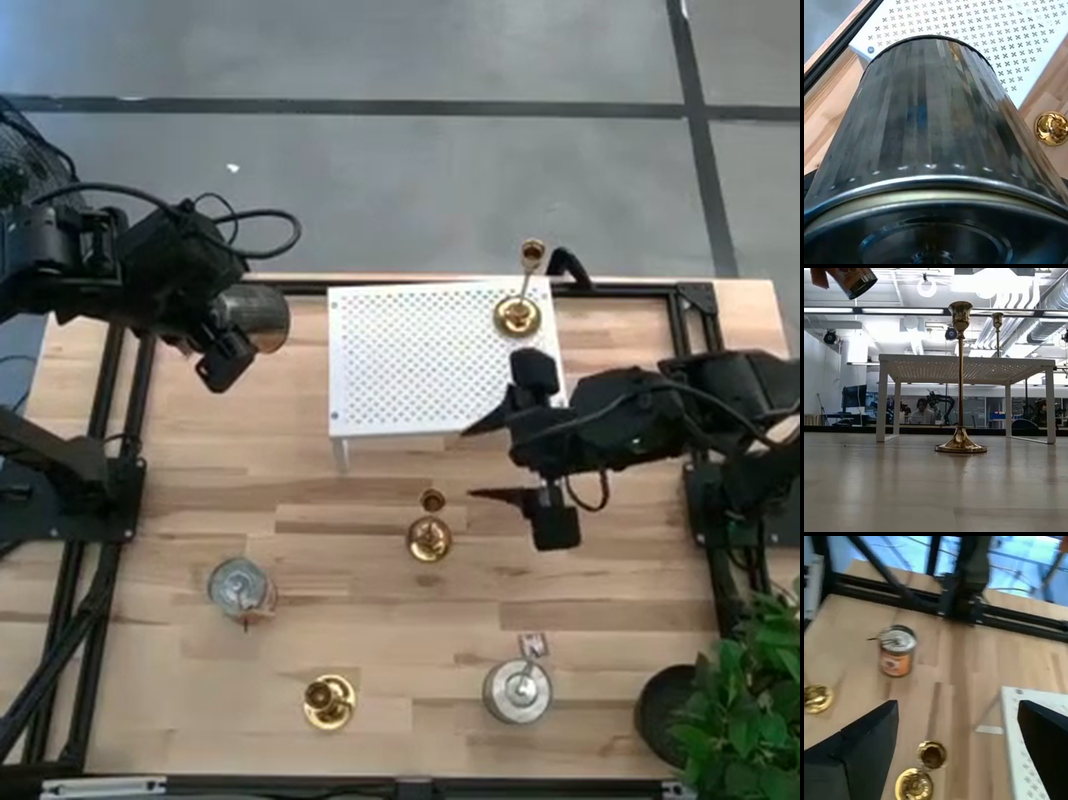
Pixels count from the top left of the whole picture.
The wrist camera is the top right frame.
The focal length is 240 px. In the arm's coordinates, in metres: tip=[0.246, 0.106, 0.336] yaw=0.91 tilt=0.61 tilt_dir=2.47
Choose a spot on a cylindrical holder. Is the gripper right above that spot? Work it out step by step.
Cylindrical holder: pixel (926, 132)
Going straight down, the gripper lands at: (927, 175)
Gap right in the image ≈ -0.004 m
Gap up in the image ≈ 0.008 m
Image right, in the arm's axes = (cos(yaw), sin(yaw)) = (cos(0.91), sin(0.91)) = (0.614, 0.790)
Image up, in the arm's axes = (-sin(yaw), cos(yaw)) = (-0.790, 0.614)
Move = gap right × image right + gap up × image up = -0.004 × (0.614, 0.790) + 0.008 × (-0.790, 0.614) = (-0.009, 0.002) m
New position = tip + move = (0.246, 0.106) + (-0.009, 0.002) = (0.237, 0.108) m
Distance to move = √((-0.009)² + 0.002²) = 0.009 m
Lined up (within 0.02 m)? 0.009 < 0.02, so yes
